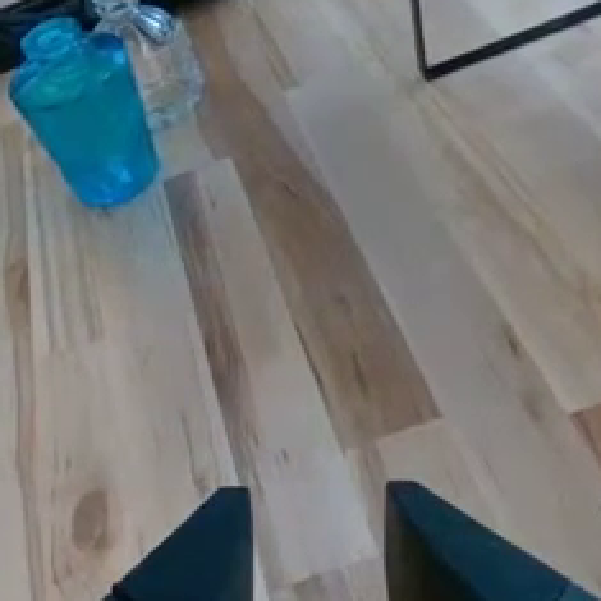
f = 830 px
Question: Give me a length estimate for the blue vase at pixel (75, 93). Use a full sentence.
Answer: The estimate for the length of the blue vase at pixel (75, 93) is 105mm.

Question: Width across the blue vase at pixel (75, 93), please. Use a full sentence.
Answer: In reality, the blue vase at pixel (75, 93) is 61mm wide.

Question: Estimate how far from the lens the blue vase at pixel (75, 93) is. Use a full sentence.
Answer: In camera coordinates, the blue vase at pixel (75, 93) has a depth of 445mm.

